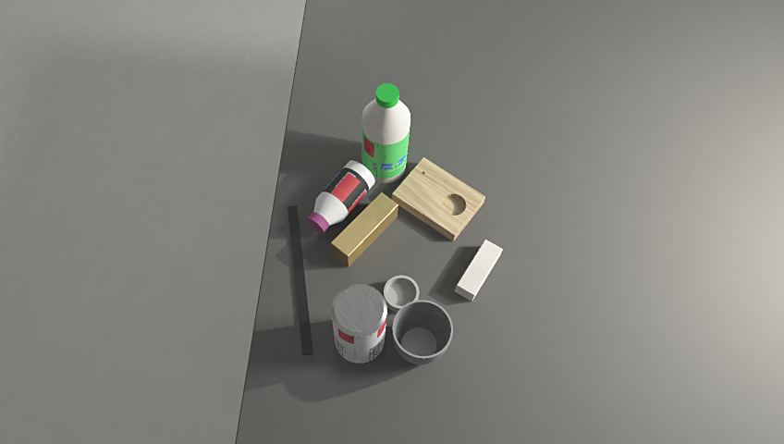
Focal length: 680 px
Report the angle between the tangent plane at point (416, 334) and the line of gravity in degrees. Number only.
90
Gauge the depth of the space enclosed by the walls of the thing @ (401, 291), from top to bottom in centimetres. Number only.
1.4
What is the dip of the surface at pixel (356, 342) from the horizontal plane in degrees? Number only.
90
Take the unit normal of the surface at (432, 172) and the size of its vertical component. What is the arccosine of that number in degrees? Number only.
0
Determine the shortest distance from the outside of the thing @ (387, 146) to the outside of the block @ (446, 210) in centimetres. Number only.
1.3
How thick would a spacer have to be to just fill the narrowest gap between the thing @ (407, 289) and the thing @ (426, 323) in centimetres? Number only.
1.5
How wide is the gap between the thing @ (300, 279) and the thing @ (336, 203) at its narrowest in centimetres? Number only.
1.9
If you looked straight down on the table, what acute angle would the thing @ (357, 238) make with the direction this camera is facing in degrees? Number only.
36
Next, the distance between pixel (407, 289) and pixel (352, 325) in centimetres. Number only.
16.5
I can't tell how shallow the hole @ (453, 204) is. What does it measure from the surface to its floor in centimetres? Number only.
1.1
